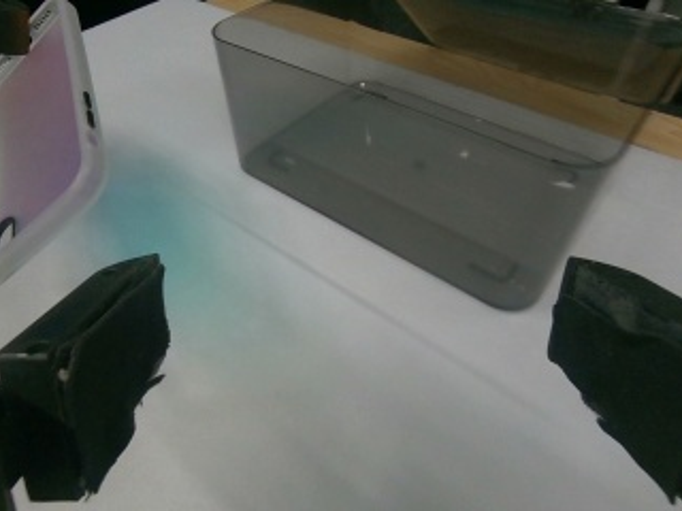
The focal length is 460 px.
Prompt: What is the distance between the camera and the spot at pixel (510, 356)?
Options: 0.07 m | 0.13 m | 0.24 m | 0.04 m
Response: 0.24 m

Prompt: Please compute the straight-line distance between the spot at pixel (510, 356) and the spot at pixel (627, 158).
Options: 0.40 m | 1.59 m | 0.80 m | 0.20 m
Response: 0.20 m

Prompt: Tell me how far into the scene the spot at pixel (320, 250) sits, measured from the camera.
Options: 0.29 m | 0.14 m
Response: 0.29 m

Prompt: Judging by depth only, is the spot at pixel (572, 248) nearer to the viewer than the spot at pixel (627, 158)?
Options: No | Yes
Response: Yes

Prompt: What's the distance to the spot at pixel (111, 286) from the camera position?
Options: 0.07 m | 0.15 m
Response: 0.07 m

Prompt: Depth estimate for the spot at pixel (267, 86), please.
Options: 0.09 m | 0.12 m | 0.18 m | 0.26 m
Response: 0.26 m

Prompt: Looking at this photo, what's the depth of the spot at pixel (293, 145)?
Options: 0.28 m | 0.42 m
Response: 0.28 m

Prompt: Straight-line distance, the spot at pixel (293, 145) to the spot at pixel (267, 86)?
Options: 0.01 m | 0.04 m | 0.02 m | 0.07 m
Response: 0.04 m

